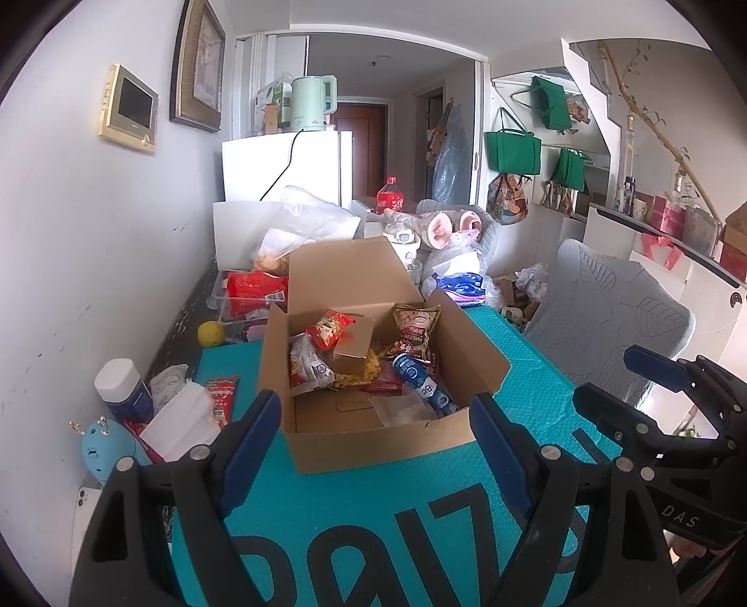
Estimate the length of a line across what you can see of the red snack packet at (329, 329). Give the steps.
Physical size ≈ 6.2 cm
Edges: (314, 343), (347, 315)
Size in pixels = √((347 − 314)² + (343 − 315)²) = 43 px
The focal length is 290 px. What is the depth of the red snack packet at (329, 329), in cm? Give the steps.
Depth = focal length × physical size ÷ size in pixels = 290 × 6.2 ÷ 43 = 41.8 cm
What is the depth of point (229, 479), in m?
0.064
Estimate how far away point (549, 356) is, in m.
0.621
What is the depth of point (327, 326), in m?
0.383
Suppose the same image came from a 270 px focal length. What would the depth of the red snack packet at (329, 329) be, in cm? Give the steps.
Depth = focal length × physical size ÷ size in pixels = 270 × 6.2 ÷ 43 = 38.9 cm
